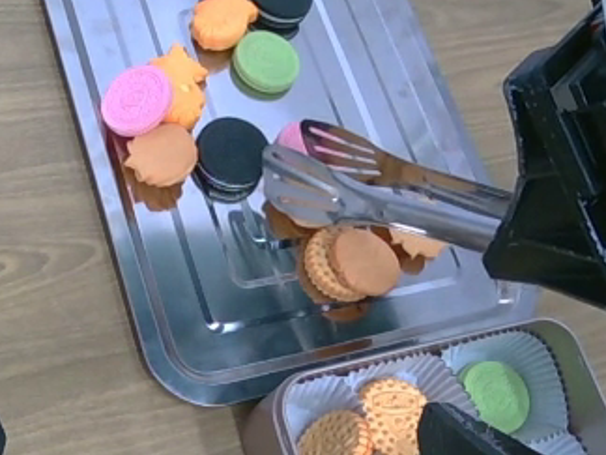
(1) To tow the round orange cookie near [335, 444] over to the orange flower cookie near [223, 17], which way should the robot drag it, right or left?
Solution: Left
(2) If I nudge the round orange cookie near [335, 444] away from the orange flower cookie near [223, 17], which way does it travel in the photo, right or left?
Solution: Right
